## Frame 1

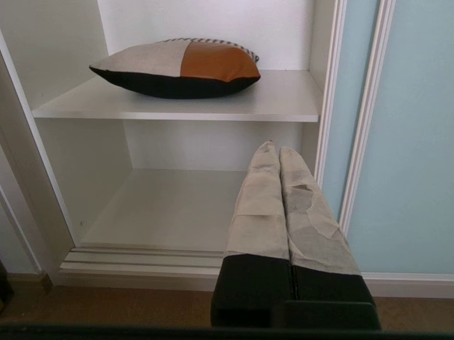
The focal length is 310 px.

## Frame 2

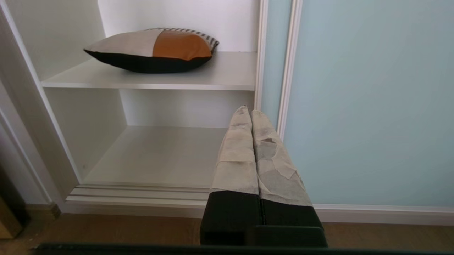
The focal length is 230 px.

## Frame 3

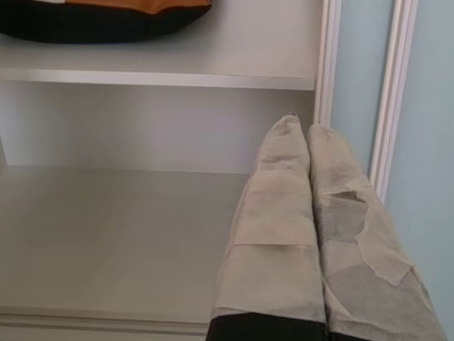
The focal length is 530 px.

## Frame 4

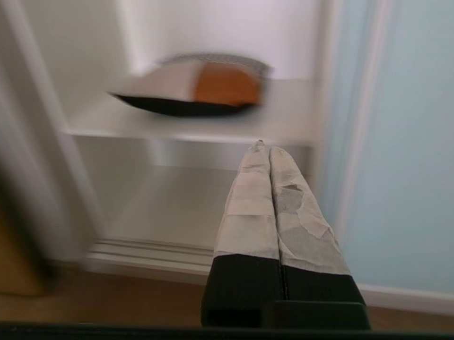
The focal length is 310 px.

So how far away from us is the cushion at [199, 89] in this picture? Approx. 79.0 cm
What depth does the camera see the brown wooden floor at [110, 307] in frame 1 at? Approx. 90.2 cm
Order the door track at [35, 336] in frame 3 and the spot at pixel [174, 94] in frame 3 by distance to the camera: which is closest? The door track at [35, 336] in frame 3
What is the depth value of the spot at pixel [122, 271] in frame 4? Approx. 106.6 cm
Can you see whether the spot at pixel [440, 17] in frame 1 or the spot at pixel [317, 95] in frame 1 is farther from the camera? The spot at pixel [317, 95] in frame 1
